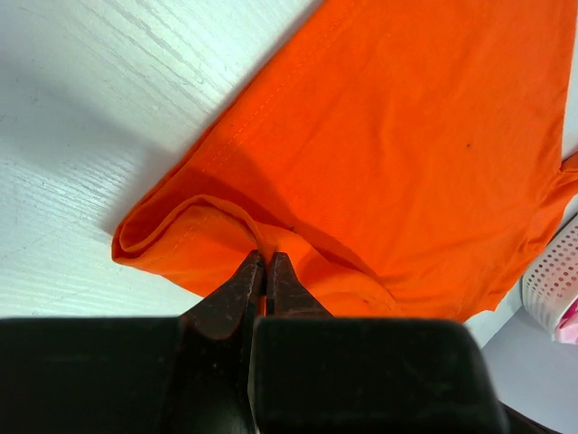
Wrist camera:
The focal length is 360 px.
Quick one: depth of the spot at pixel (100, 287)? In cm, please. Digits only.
18.3

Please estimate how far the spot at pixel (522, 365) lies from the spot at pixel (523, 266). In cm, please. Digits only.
42.5

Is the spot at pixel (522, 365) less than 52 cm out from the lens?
No

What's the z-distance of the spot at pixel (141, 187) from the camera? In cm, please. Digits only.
16.5

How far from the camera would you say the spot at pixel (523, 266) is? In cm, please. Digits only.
56.9

